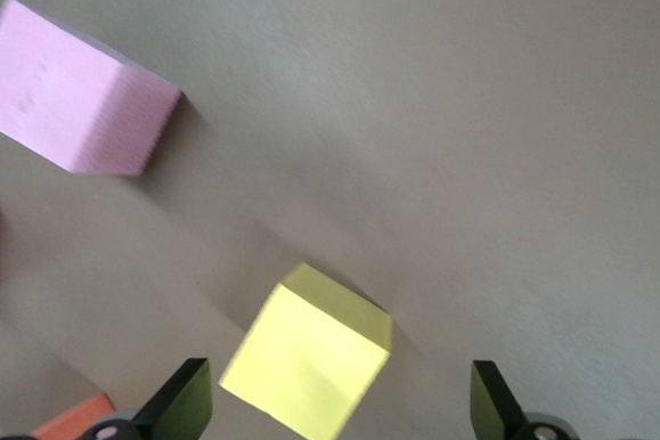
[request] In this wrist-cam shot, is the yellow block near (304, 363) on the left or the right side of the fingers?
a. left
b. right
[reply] a.
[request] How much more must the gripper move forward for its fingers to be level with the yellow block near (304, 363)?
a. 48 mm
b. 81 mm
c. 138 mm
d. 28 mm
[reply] a.
